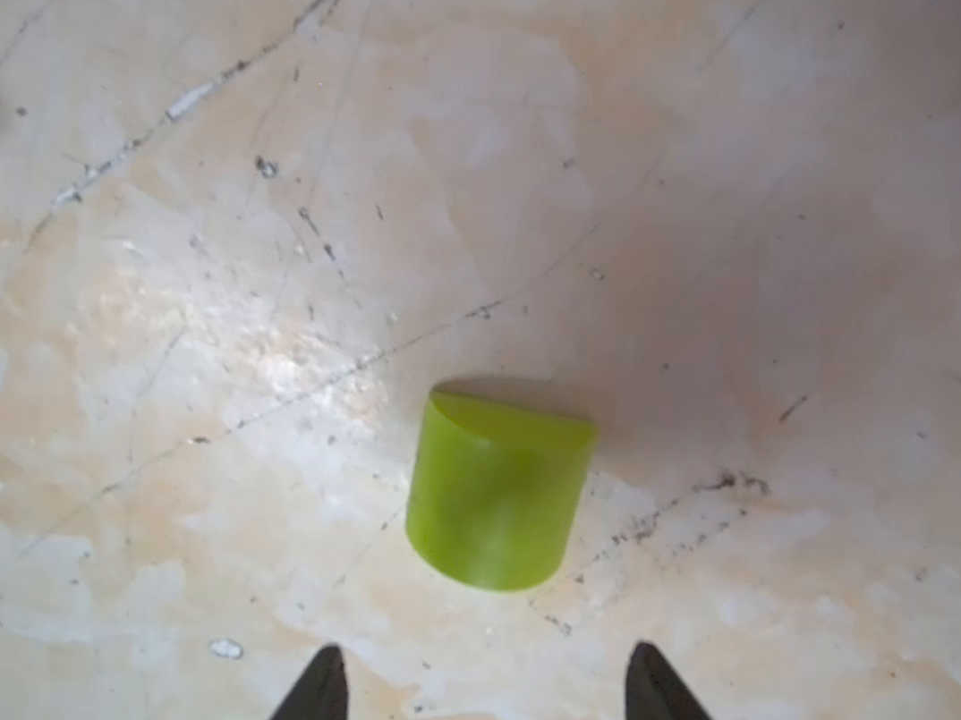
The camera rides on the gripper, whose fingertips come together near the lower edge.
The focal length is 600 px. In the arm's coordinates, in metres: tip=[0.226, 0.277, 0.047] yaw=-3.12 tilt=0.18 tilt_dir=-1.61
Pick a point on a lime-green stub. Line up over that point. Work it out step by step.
Lime-green stub: pixel (499, 470)
Going straight down, the gripper lands at: (476, 588)
Error right in the picture ~ 0.004 m
Error up in the picture ~ 0.023 m
Picture right, in the arm's axes = (cos(yaw), sin(yaw)) = (cos(-3.12), sin(-3.12)) = (-1.000, -0.022)
Picture up, in the arm's axes = (-sin(yaw), cos(yaw)) = (0.022, -1.000)
Move = error right * picture right + error up * picture up = 0.004 * (-1.000, -0.022) + 0.023 * (0.022, -1.000) = (-0.003, -0.023) m
Target = tip + move = (0.226, 0.277) + (-0.003, -0.023) = (0.223, 0.254) m
Length of the move = sqrt((-0.003)**2 + (-0.023)**2) = 0.023 m
Lined up already (within 0.02 m)? 0.023 >= 0.02, so no
